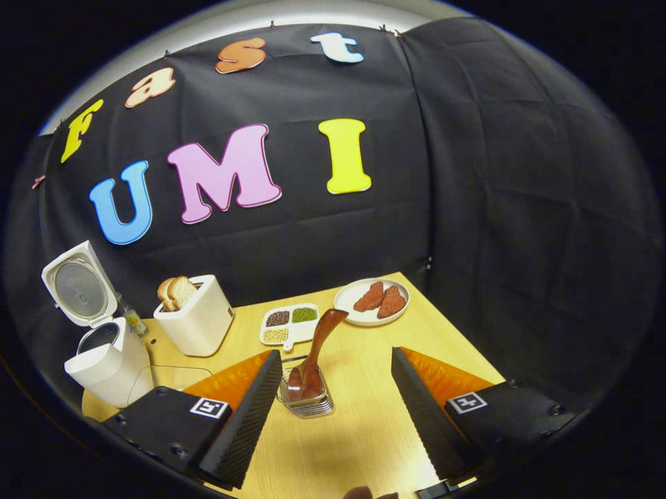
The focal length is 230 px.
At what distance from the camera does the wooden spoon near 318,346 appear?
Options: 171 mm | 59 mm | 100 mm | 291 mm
291 mm
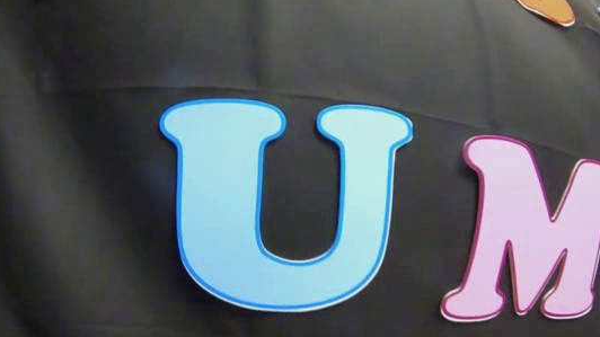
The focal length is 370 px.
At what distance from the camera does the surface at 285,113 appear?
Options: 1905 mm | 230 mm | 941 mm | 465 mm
465 mm
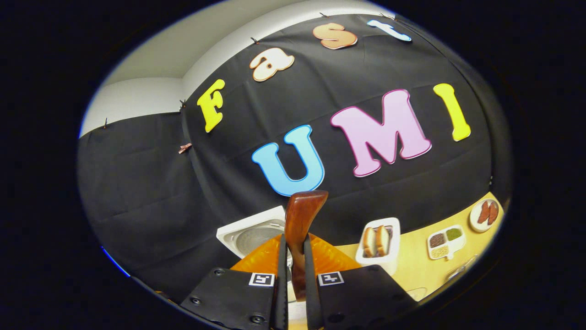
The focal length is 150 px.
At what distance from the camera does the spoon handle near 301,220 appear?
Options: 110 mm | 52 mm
110 mm
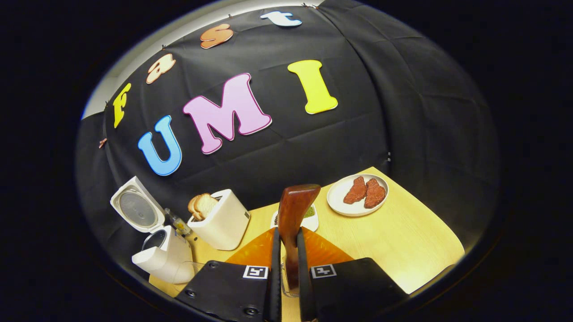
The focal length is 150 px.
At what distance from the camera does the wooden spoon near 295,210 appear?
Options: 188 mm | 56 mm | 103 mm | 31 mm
103 mm
